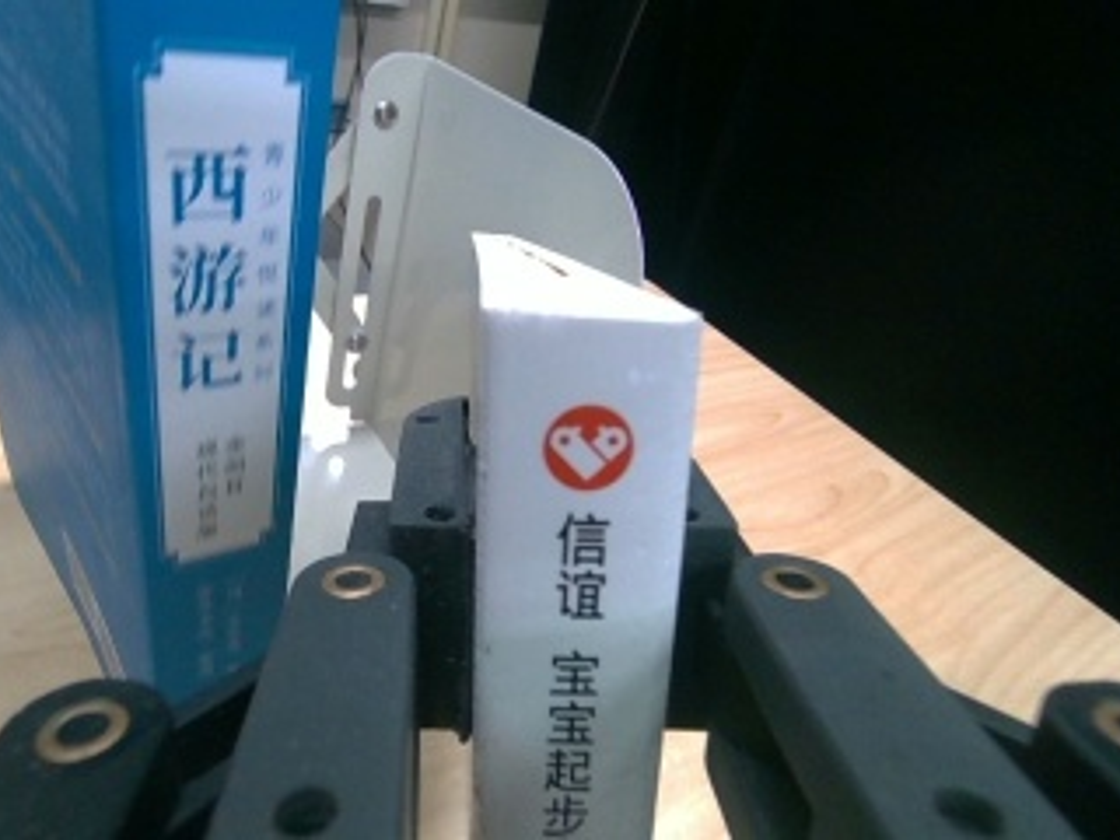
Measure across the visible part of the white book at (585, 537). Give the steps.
Physical size ≈ 1.9 cm
Edges: (477, 537), (680, 537)
Size in pixels = 680 − 477 = 203 px
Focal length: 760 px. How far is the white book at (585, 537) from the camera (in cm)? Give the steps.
Depth = focal length × physical size ÷ size in pixels = 760 × 1.9 ÷ 203 = 7.1 cm
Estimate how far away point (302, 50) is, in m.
0.09
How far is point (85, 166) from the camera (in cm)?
9.8
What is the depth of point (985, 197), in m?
0.98
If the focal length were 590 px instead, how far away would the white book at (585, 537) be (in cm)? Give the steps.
Depth = focal length × physical size ÷ size in pixels = 590 × 1.9 ÷ 203 = 5.5 cm
